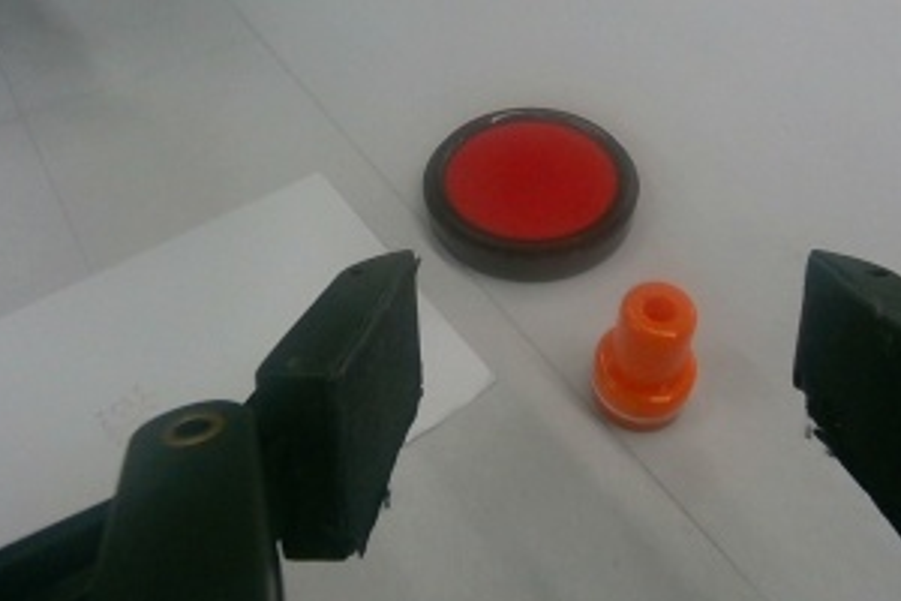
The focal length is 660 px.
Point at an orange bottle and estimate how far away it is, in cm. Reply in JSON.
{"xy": [647, 368], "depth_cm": 15.4}
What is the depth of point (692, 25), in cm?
29.5
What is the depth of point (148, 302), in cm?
19.2
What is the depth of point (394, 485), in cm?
16.0
